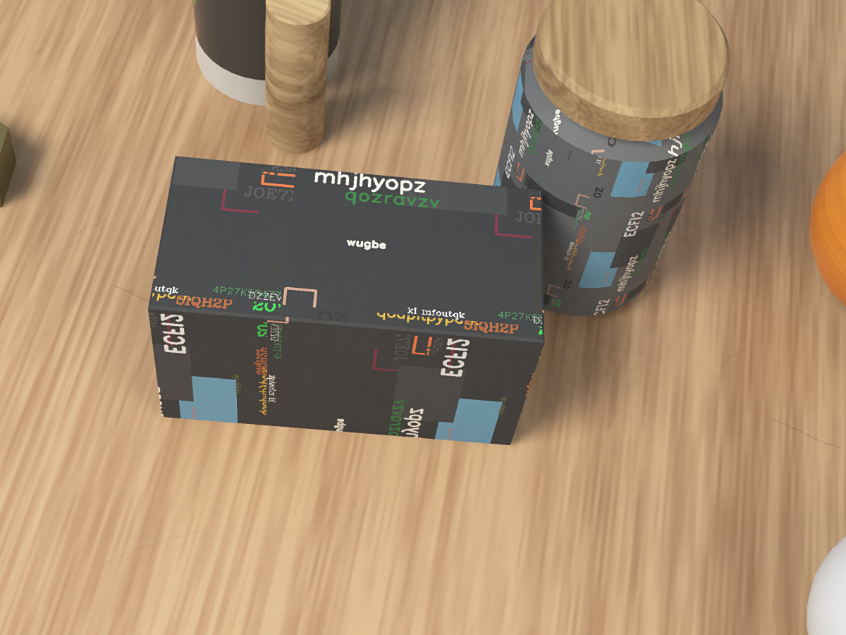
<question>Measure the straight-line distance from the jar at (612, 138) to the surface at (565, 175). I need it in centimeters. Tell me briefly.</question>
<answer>About 2.3 centimetres.</answer>
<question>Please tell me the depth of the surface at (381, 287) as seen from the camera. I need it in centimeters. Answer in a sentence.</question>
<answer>The depth is 42.4 centimetres.</answer>
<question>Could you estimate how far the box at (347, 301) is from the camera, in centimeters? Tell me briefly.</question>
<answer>Maybe 42.0 centimetres.</answer>
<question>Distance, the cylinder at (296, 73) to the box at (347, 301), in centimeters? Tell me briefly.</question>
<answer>~11.9 centimetres</answer>
